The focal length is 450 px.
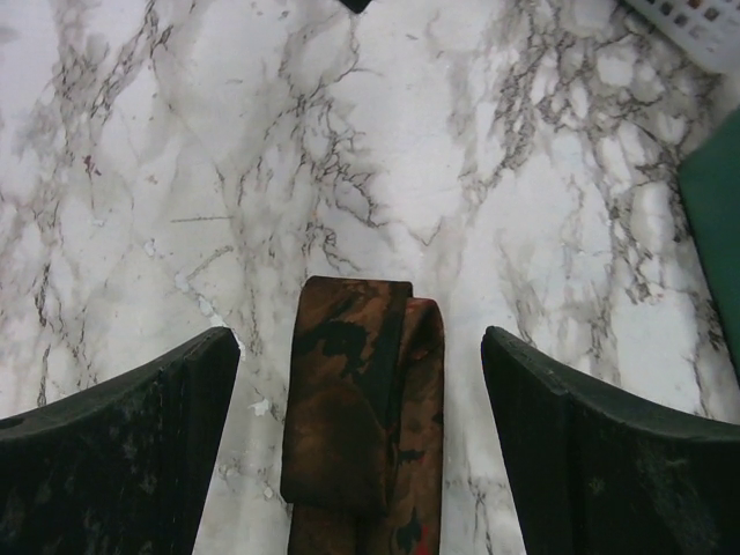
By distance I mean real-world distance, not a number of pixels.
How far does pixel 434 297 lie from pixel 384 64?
137mm

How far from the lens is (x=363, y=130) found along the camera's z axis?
0.789ft

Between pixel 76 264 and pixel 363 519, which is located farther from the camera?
pixel 76 264

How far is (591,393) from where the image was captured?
8.7 cm

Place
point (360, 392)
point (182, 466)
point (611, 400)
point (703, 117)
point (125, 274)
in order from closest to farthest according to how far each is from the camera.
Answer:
point (611, 400), point (182, 466), point (360, 392), point (125, 274), point (703, 117)

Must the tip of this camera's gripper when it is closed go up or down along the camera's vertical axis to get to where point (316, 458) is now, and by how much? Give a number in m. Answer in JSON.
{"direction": "down", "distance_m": 0.042}

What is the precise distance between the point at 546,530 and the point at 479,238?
150 mm

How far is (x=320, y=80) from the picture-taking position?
24.9 centimetres

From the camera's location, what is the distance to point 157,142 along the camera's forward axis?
23.6cm

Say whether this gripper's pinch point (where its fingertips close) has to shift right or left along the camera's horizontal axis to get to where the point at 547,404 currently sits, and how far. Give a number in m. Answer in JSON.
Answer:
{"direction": "right", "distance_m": 0.041}

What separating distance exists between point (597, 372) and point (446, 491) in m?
0.09

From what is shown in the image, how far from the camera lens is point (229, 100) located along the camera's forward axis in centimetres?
24.5

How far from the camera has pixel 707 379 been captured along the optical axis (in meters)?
0.21

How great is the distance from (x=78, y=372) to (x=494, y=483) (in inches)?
7.50

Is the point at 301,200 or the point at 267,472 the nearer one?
the point at 267,472

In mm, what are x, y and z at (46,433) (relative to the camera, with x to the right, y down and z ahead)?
(-48, 22, 65)

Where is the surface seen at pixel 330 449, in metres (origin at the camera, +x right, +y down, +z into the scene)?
(-0.015, 0.058, 0.155)

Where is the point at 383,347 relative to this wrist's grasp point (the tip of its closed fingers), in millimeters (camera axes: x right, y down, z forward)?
(9, 4, 10)

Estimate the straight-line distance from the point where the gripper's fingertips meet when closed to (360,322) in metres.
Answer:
0.02

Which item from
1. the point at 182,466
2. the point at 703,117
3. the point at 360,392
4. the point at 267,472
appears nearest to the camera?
the point at 182,466

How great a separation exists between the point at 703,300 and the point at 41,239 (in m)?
0.33

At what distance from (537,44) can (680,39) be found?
0.08 meters

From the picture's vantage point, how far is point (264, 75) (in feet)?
0.82

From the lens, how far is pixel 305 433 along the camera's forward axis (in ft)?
0.52

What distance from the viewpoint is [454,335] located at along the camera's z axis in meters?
0.21

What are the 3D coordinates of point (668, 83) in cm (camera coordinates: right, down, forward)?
(16.7, -11.1, 25.3)

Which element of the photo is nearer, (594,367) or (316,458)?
(316,458)
